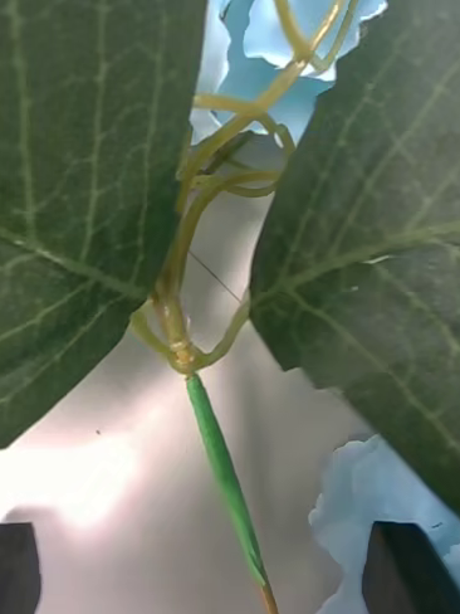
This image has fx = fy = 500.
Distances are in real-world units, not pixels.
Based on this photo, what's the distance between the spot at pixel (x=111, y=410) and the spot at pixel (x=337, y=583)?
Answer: 7.5 cm
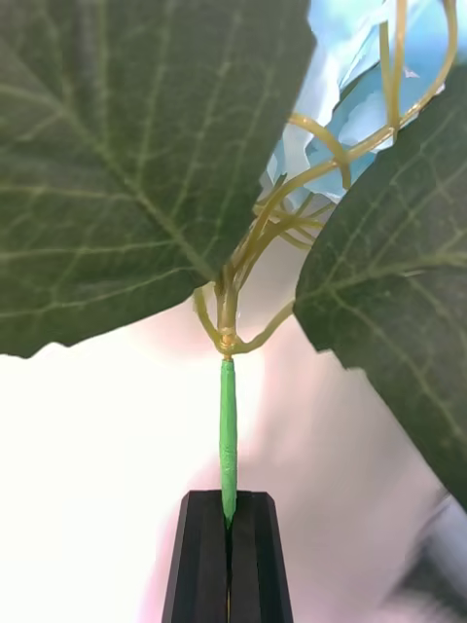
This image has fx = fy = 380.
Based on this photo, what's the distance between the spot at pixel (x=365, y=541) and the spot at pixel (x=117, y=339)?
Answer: 11.1 cm
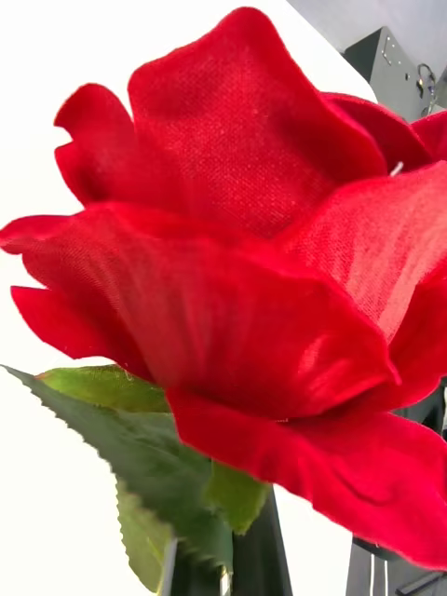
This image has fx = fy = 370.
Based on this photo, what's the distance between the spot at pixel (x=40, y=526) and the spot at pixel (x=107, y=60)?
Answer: 26.3 cm
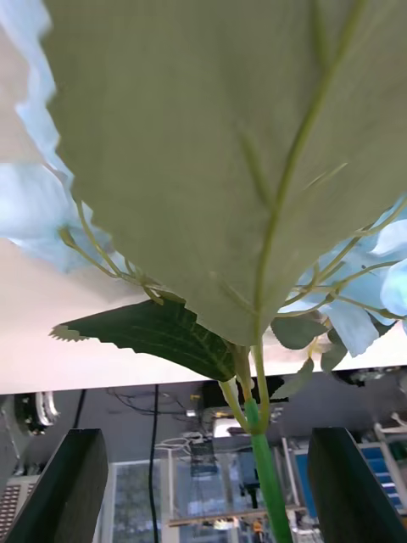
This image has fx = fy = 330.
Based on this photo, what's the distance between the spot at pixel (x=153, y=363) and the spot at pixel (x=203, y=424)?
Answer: 234.1 cm
